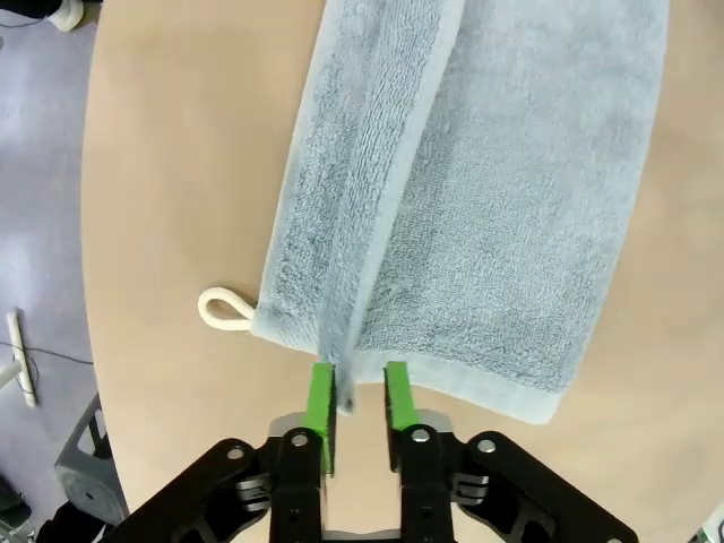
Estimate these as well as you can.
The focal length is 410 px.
- is the spot at pixel 610,55 nearer to camera compared to the spot at pixel 51,491
- yep
- Quick sanity check: the towel at 487,192 more than 4 inches out from the camera?
- yep
- Tell me how far into the scene the spot at pixel 46,138 sits, measured from the camera.
- roughly 40.4 inches
